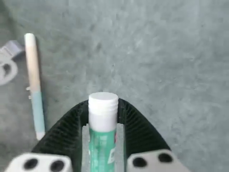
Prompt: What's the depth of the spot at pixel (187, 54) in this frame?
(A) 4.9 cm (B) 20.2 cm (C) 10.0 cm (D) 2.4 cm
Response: (B) 20.2 cm

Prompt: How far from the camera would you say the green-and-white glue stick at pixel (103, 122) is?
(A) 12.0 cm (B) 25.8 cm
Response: (A) 12.0 cm

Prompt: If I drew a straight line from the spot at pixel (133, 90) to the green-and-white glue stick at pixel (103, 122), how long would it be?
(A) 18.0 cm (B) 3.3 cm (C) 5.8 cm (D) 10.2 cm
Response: (D) 10.2 cm

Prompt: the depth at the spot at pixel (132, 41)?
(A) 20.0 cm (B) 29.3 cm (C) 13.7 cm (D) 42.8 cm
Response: (A) 20.0 cm

